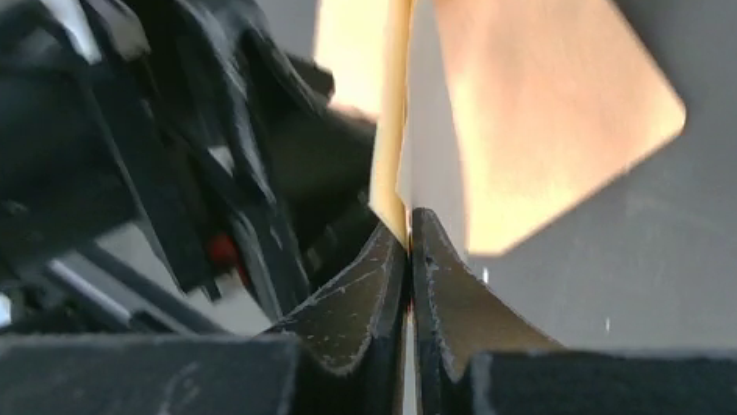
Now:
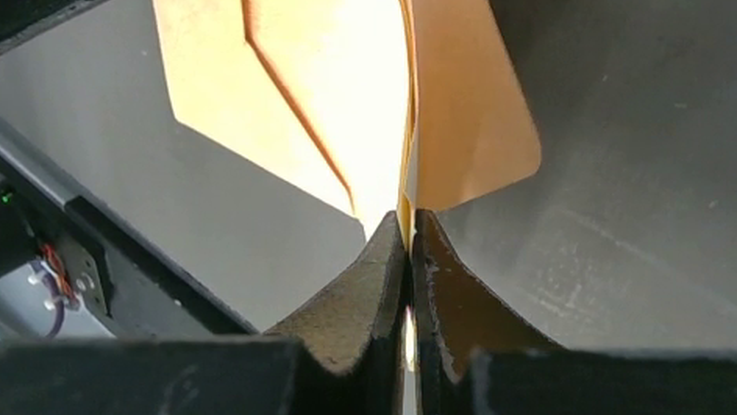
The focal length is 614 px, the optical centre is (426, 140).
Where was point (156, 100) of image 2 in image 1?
hidden
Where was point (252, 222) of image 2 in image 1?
hidden
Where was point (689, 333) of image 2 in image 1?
out of view
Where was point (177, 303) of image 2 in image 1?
hidden
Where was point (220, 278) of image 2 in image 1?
hidden
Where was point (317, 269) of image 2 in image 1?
hidden
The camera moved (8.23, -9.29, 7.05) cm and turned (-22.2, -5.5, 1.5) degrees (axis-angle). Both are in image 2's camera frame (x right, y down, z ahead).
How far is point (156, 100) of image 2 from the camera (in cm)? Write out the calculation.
In image 1: hidden, so can't triangulate
Estimated depth ~ 29.0 cm
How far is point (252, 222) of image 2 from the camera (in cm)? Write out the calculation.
In image 1: hidden, so can't triangulate
Estimated depth ~ 28.7 cm
